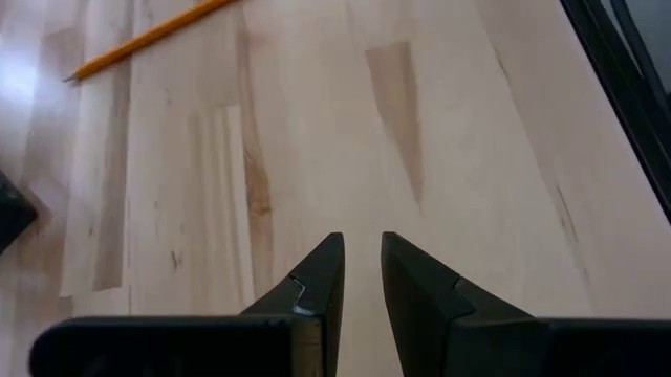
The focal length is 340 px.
fingertip-to-pencil near [161, 30] lateral offset = left: 156 millimetres
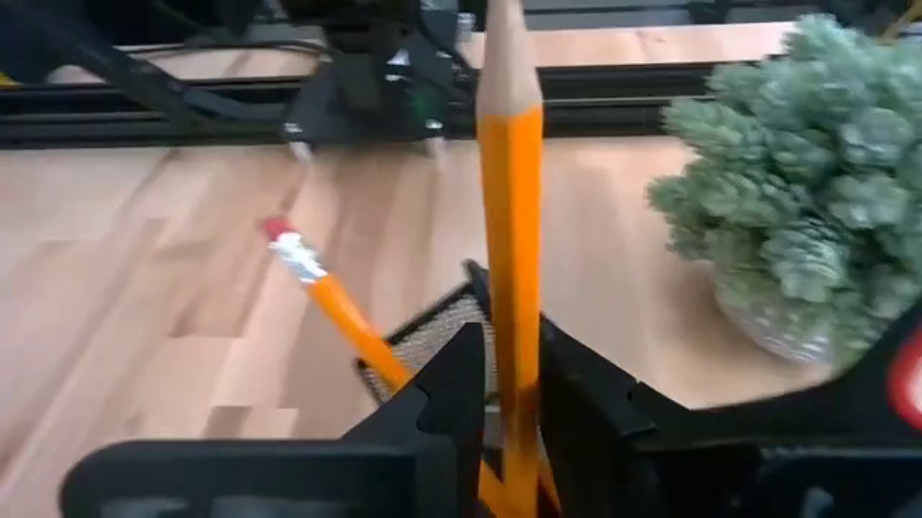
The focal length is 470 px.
fingertip-to-plant near [788, 206] lateral offset = right: 99 millimetres
